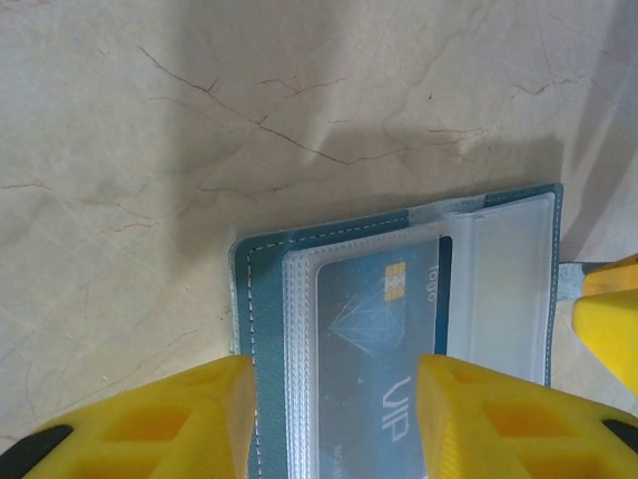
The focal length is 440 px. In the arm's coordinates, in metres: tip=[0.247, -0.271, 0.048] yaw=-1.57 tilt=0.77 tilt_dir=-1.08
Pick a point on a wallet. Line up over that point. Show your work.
Wallet: pixel (343, 301)
Going straight down, the gripper lands at: (278, 346)
Offset right in the picture ≈ 0.018 m
Offset up in the picture ≈ 0.009 m
Picture right, in the arm's axes = (cos(yaw), sin(yaw)) = (cos(-1.57), sin(-1.57)) = (0.001, -1.000)
Picture up, in the arm's axes = (-sin(yaw), cos(yaw)) = (1.000, 0.001)
Move = offset right * picture right + offset up * picture up = 0.018 * (0.001, -1.000) + 0.009 * (1.000, 0.001) = (0.009, -0.018) m
New position = tip + move = (0.247, -0.271) + (0.009, -0.018) = (0.256, -0.289) m
Distance to move = sqrt(0.009^2 + (-0.018)^2) = 0.02012 m
Lined up to begin with (within 0.02 m)? 0.02012 >= 0.02, so no
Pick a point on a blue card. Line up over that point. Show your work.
Blue card: pixel (378, 303)
Going straight down, the gripper lands at: (278, 346)
Offset right in the picture ≈ 0.031 m
Offset up in the picture ≈ 0.006 m
Picture right, in the arm's axes = (cos(yaw), sin(yaw)) = (cos(-1.57), sin(-1.57)) = (0.001, -1.000)
Picture up, in the arm's axes = (-sin(yaw), cos(yaw)) = (1.000, 0.001)
Move = offset right * picture right + offset up * picture up = 0.031 * (0.001, -1.000) + 0.006 * (1.000, 0.001) = (0.006, -0.031) m
New position = tip + move = (0.247, -0.271) + (0.006, -0.031) = (0.253, -0.302) m
Distance to move = sqrt(0.006^2 + (-0.031)^2) = 0.032 m
Lined up to begin with (within 0.02 m)? 0.032 >= 0.02, so no
